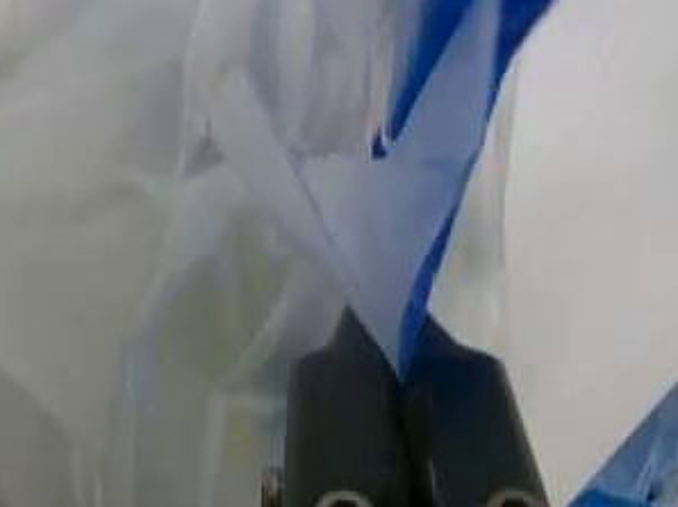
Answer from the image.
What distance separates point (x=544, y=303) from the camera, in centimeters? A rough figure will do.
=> 56 cm
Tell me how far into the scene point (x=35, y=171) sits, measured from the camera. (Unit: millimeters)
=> 289 mm
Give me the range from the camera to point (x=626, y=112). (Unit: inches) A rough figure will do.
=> 19 in
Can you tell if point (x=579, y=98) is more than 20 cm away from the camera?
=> yes
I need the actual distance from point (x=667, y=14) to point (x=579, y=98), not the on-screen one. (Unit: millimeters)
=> 62 mm
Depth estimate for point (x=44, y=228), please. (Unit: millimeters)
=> 301 mm
